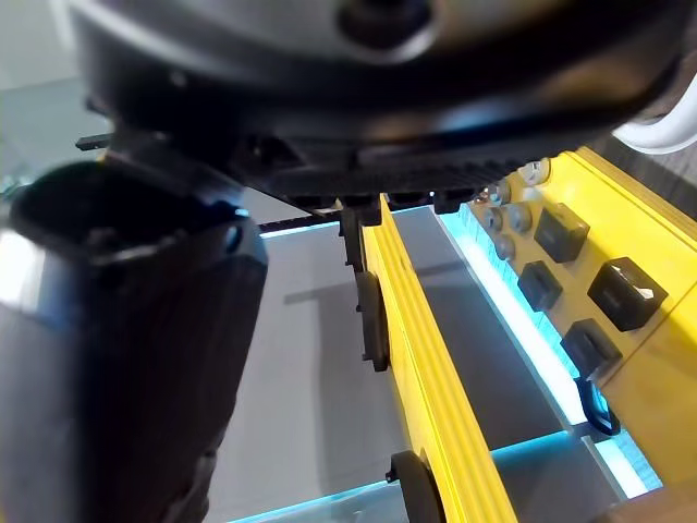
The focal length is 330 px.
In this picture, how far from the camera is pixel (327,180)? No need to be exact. I'd estimate 0.07 m.
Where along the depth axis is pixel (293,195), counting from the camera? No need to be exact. The depth is 0.08 m.
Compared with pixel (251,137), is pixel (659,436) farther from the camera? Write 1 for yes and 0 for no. 1
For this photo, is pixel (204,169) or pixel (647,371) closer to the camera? Pixel (204,169), it seems.
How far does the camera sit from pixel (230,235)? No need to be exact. I'd say 0.06 m.
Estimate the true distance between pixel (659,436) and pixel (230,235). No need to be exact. Somewhere around 0.98 m.
